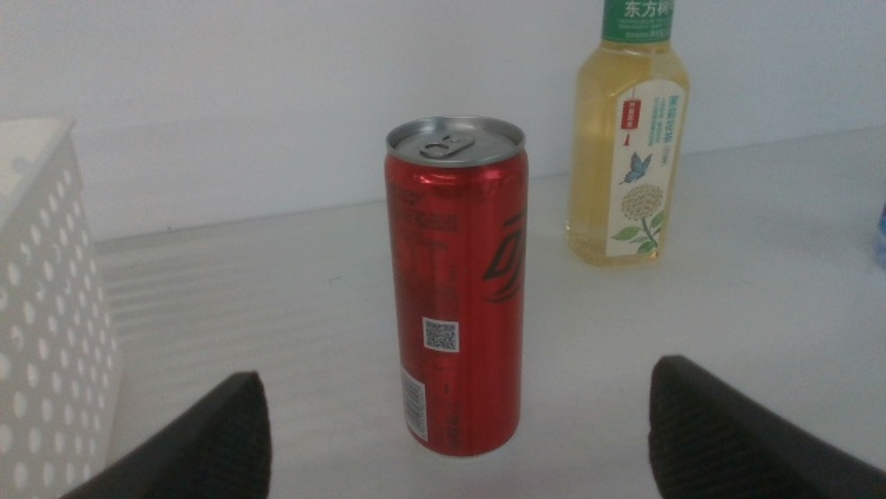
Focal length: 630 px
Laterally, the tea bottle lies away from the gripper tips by 0.11m to the right.
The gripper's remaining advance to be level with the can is 0.11m.
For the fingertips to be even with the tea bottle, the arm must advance 0.28m.
